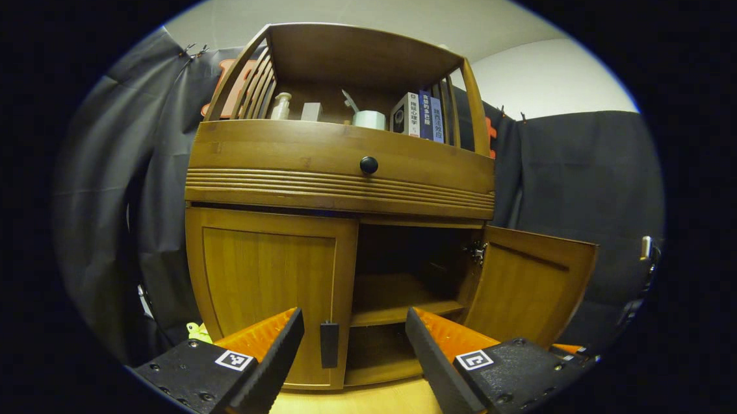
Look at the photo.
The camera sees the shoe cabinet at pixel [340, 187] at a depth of 277mm.
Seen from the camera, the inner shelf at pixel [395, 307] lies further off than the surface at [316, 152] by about 97mm.
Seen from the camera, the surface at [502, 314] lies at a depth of 248mm.
